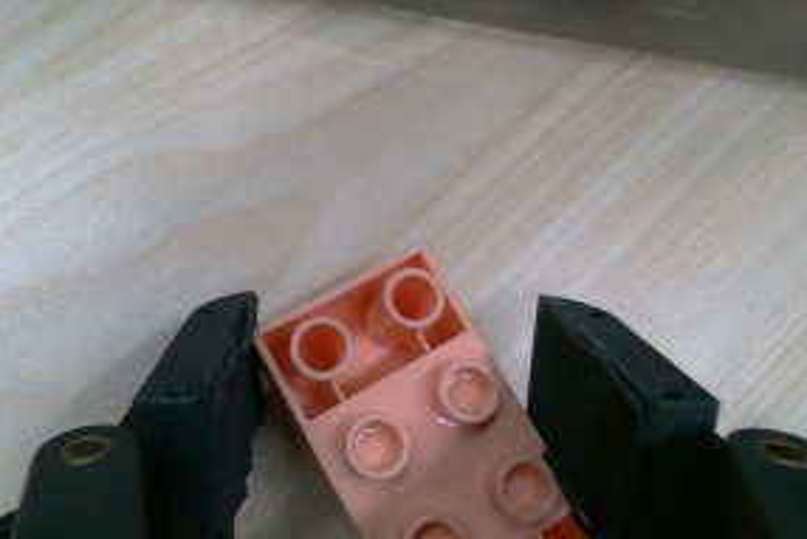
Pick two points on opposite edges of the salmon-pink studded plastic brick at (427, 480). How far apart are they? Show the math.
Physical size ≈ 2.8 cm
Endpoints: (355, 523), (528, 421)
Size in the image = √((528 - 355)² + (523 - 421)²) = 201 px
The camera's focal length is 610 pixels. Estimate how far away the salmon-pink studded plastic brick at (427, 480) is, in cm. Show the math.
Depth = focal length · physical size / size in the image = 610 · 2.8 / 201 = 8.5 cm
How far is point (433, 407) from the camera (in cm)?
8.4
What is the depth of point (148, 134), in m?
0.118
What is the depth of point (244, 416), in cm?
8.4
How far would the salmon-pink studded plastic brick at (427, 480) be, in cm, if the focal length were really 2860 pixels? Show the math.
Depth = focal length · physical size / size in the image = 2860 · 2.8 / 201 = 39.8 cm
